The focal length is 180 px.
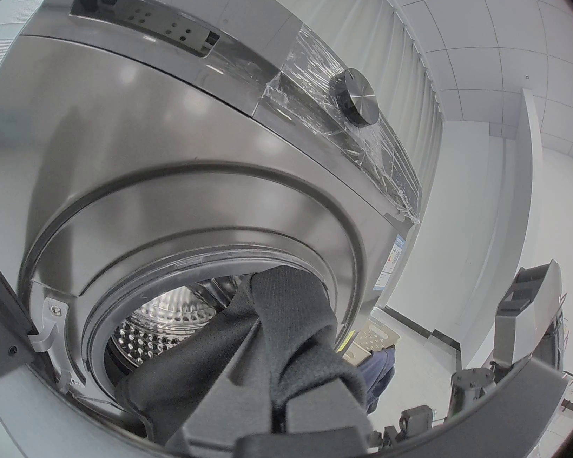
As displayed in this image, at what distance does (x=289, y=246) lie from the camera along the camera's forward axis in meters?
0.181

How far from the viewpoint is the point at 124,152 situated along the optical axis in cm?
7.7

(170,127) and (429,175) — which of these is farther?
(429,175)

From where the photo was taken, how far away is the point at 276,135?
125 millimetres

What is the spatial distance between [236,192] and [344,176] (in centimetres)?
10.9

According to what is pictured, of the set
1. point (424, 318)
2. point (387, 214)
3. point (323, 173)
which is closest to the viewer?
point (323, 173)

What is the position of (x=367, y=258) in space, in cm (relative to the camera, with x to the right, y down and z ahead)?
(12.1, 4.5, 26.0)

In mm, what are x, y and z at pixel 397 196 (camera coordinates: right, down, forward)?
(165, -46, 245)

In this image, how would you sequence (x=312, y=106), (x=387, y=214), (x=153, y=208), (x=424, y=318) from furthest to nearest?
(x=424, y=318)
(x=387, y=214)
(x=312, y=106)
(x=153, y=208)

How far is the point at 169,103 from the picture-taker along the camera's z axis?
0.081 meters

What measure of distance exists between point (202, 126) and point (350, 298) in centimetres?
30.7

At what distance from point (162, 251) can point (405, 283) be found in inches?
99.26

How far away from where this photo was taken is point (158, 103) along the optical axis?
0.254 feet

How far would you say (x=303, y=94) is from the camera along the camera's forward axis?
11.8 cm

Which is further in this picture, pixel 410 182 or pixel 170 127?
pixel 410 182

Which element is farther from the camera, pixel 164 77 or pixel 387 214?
pixel 387 214

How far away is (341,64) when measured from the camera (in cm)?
14.0

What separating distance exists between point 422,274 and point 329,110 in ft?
7.955

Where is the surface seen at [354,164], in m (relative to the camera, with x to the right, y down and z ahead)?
(0.071, -0.067, 0.178)

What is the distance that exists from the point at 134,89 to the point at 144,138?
0.104ft

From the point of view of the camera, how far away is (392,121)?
105.3 cm

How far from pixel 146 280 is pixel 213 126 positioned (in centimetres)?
11.8

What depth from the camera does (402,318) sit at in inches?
74.76
